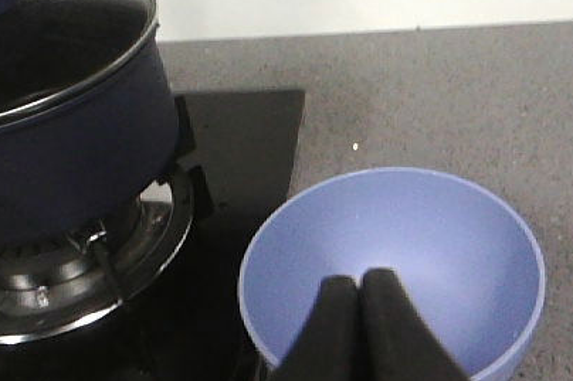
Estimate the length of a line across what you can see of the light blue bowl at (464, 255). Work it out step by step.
Actual size ≈ 15.0 cm
Edges: (245, 254), (544, 293)
Size in the image = √((544 - 245)² + (293 - 254)²) = 302 px
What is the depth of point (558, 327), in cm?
39.5
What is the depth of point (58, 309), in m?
0.41
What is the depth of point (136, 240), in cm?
45.6
